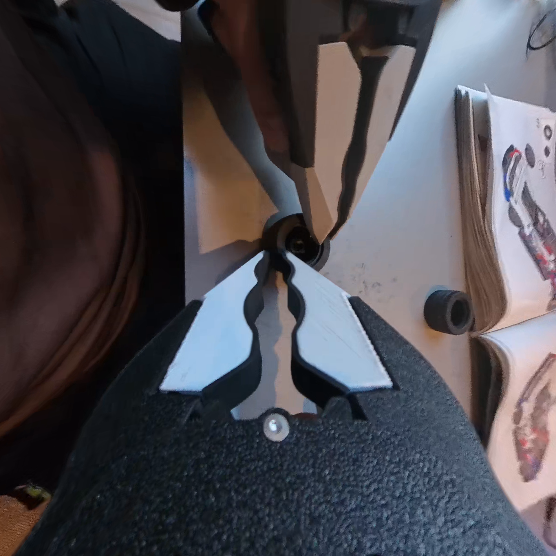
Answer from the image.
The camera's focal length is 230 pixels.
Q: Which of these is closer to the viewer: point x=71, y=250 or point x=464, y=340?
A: point x=71, y=250
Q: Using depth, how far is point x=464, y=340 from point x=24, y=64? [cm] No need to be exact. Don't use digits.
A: forty-one centimetres
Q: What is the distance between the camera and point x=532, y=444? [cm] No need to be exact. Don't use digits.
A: thirty-one centimetres
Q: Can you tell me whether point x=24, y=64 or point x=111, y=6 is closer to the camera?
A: point x=24, y=64
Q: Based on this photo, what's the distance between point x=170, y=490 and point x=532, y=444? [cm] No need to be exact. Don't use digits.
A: forty-nine centimetres
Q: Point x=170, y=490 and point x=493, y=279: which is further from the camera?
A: point x=493, y=279
